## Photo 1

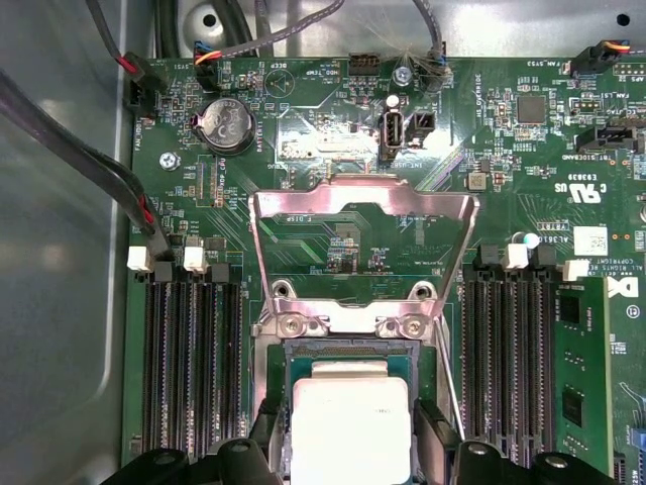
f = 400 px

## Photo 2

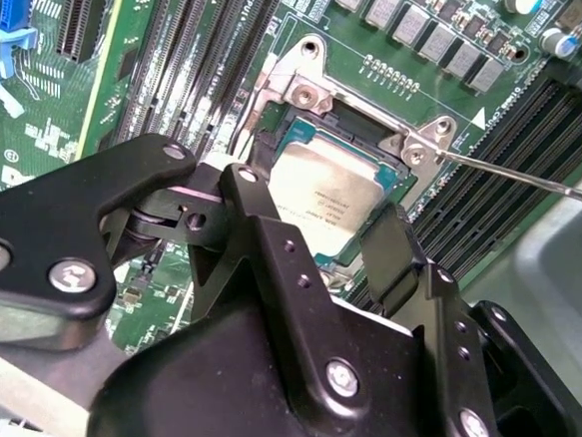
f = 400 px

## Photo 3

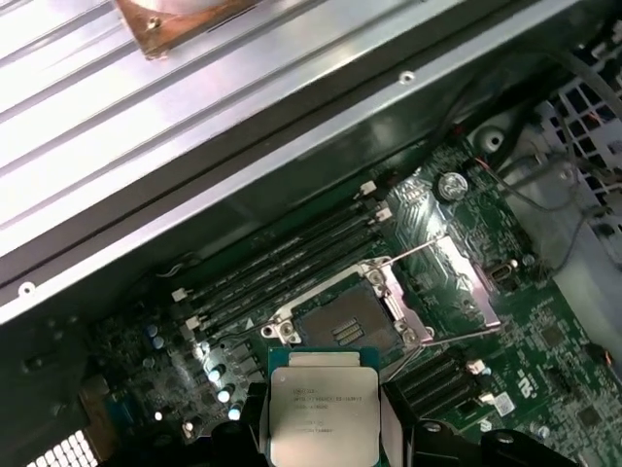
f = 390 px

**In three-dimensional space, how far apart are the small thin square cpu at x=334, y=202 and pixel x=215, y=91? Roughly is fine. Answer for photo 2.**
approx. 6 centimetres

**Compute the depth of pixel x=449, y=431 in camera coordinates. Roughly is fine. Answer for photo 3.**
approx. 11 centimetres

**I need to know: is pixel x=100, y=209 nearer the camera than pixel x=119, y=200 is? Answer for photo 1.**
nope

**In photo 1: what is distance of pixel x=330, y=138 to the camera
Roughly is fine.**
approx. 16 centimetres

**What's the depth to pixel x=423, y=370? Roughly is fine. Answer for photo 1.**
approx. 15 centimetres

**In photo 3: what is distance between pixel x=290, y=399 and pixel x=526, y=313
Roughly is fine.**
approx. 20 centimetres

